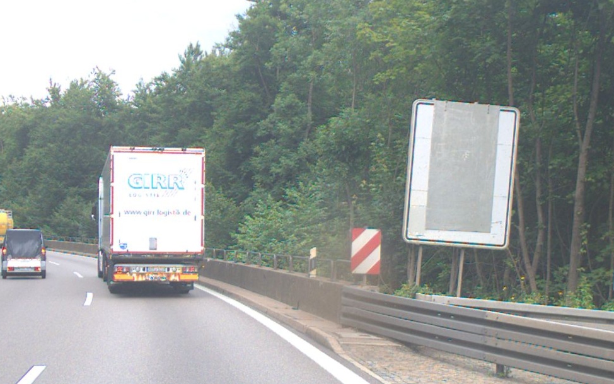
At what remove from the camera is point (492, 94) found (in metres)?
29.6

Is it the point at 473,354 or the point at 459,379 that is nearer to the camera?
the point at 459,379

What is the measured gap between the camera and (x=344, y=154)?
1383 inches

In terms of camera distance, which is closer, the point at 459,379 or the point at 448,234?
the point at 459,379

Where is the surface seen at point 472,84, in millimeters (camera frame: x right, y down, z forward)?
(4667, -2883, 29479)

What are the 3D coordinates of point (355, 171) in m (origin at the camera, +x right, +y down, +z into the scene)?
(1.67, -0.65, 35.36)

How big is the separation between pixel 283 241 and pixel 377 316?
27.8 metres

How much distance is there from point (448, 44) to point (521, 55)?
2.10 metres

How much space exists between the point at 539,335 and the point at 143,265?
19068 millimetres

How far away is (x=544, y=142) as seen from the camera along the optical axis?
1078 inches

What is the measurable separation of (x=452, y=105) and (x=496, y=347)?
49.3ft

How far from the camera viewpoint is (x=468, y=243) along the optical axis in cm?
1920

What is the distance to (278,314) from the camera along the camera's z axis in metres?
21.2

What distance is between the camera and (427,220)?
19144 millimetres

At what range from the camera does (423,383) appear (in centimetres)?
1181

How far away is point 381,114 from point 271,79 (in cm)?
2892

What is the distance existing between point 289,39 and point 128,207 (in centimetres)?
3771

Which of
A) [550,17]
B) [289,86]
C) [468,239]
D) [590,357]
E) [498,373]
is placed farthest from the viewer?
[289,86]

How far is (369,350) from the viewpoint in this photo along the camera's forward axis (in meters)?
15.0

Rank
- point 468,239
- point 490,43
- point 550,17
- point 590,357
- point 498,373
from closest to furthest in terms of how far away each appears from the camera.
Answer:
point 590,357
point 498,373
point 468,239
point 550,17
point 490,43

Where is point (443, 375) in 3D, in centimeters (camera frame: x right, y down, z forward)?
(169, 218, 1270)

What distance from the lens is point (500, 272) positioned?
2846cm

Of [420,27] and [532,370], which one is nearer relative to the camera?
[532,370]
